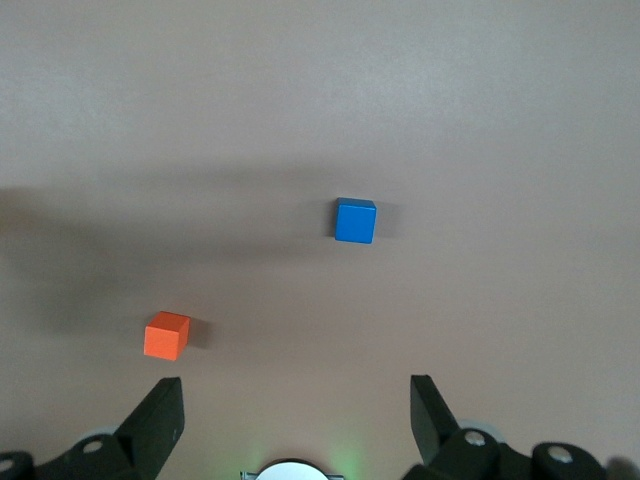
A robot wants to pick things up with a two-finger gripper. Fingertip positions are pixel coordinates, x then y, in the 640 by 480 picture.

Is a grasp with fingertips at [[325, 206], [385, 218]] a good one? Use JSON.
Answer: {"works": true}

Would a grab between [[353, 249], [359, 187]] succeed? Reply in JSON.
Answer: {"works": true}

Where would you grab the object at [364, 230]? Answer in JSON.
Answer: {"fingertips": [[328, 217], [380, 220]]}

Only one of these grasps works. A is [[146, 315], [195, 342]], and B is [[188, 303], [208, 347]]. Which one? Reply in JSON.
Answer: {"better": "A", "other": "misses"}

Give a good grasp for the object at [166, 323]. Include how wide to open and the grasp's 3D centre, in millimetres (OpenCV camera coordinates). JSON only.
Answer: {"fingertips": [[148, 319], [191, 345]], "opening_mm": 77, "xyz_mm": [-236, 141, 596]}

